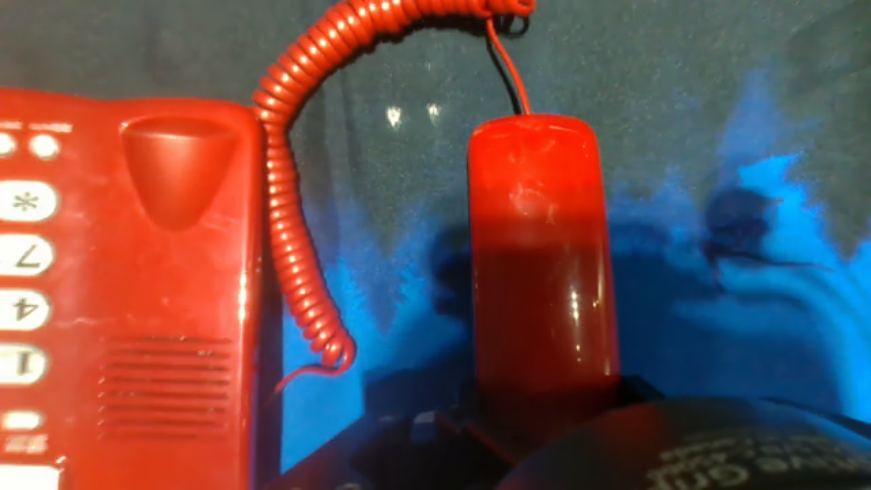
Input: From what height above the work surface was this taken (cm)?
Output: 25.0 centimeters.
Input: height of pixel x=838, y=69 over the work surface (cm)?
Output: 0.0 centimeters.
